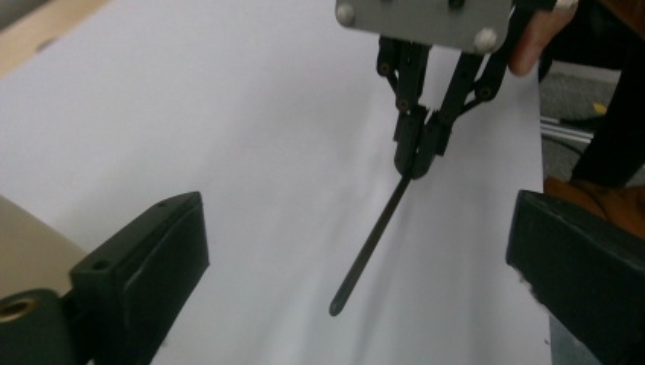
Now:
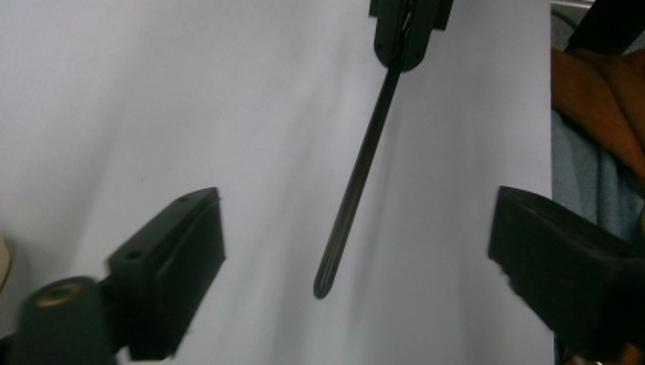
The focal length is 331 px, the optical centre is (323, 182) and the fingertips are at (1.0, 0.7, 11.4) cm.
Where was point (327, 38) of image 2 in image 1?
[365, 149]
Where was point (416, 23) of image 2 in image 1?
[423, 148]
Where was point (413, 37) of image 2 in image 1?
[420, 157]
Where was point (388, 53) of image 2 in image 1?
[403, 165]
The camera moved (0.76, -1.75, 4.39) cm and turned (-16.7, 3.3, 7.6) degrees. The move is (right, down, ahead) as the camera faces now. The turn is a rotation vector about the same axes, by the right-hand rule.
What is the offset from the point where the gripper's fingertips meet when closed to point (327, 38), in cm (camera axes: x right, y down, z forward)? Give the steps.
Match in image 1: (365, 149)
Lens distortion: small
Corrected for the turn = (365, 149) rotated by (16.7, -3.3, -7.6) degrees = (336, 42)
Disparity in x = 336 - 327 = 9 px, too small to triangulate
Depth by eye ≈ 20.8 cm
Right of the camera = (x - centre x) · depth / focal length = (327 - 323) · 20.8 / 331 = 0.3 cm
Down from the camera = (y - centre y) · depth / focal length = (38 - 182) · 20.8 / 331 = -9.0 cm
From the fingertips = (right, down, depth) - fingertips = (0.3, -9.0, 20.8) - (1.0, 0.7, 11.4) = (-0.7, -9.7, 9.4) cm
Between the fingers? no
